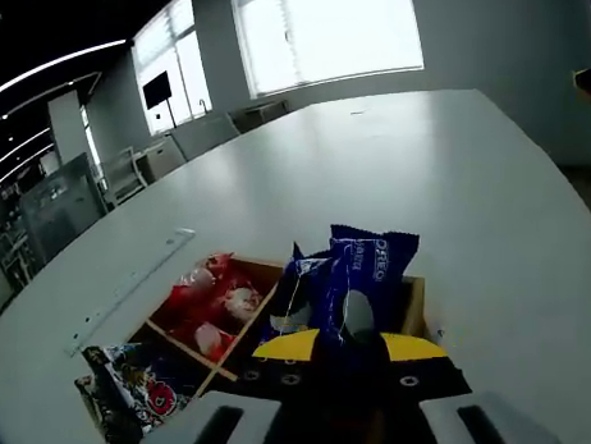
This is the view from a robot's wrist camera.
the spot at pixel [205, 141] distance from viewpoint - 1.43 m
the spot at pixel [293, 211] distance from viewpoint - 0.40 m
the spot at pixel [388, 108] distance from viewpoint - 1.03 m
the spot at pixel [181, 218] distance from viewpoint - 0.51 m
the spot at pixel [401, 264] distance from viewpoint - 0.15 m
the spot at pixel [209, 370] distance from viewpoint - 0.15 m
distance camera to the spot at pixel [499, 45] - 1.22 m
